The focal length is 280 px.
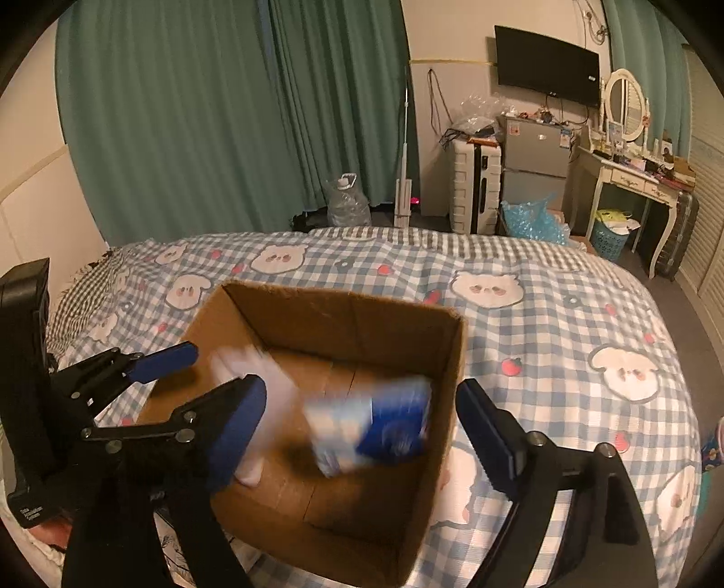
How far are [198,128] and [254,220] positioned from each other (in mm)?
680

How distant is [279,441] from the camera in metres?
0.24

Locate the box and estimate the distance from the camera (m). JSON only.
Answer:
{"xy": [344, 317], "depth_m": 0.229}

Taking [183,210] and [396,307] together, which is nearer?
[396,307]

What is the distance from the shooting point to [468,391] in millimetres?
96

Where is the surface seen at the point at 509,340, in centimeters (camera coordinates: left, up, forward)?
(-15.7, -3.9, 26.5)

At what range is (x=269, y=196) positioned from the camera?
1.66 metres

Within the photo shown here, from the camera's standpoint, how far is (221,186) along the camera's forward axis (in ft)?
4.11

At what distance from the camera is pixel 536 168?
1168 mm

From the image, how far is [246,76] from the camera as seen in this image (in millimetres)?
1176

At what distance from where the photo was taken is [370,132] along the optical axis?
1.70 metres

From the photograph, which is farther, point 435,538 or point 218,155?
point 218,155

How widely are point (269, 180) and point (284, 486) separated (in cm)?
179.2

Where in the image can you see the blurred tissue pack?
(376,430)

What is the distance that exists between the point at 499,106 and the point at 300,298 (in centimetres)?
173.6

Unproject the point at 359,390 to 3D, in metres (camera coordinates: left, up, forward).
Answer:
(0.002, -0.086, 0.269)

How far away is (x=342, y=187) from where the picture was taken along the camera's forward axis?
1474mm

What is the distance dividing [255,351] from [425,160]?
72.36 inches

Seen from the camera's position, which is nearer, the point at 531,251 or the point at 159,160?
the point at 531,251
